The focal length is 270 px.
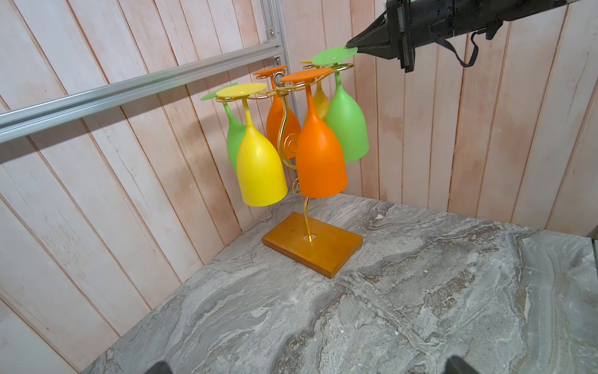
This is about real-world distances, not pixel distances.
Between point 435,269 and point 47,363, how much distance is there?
70.4 centimetres

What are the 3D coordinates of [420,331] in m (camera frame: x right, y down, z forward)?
(0.192, 0.214, 0.405)

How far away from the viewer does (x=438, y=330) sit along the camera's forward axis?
0.400 m

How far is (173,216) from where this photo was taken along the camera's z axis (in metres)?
0.615

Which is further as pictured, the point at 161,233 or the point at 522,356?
the point at 161,233

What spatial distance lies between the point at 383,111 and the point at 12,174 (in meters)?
0.718

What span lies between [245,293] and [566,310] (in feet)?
1.781

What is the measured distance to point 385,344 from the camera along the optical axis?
39.8 cm

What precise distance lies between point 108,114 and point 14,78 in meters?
0.117

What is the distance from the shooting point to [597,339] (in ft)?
1.137

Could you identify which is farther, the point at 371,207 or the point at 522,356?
the point at 371,207

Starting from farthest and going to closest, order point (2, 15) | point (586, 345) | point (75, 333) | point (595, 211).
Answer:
point (595, 211)
point (75, 333)
point (2, 15)
point (586, 345)

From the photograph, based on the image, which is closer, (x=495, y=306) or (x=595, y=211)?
(x=495, y=306)

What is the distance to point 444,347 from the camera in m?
0.377

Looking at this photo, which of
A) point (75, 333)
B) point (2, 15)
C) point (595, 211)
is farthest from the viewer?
point (595, 211)

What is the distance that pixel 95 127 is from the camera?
499 millimetres

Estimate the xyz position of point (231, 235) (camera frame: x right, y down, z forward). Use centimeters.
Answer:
(-18.3, 12.7, 74.2)

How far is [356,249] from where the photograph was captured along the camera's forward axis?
0.577 m

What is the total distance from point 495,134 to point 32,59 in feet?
2.719

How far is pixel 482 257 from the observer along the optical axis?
50.3cm

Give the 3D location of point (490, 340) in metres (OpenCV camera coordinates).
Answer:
(0.281, 0.211, 0.373)

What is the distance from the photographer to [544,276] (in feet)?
1.456

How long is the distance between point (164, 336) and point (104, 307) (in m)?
0.130
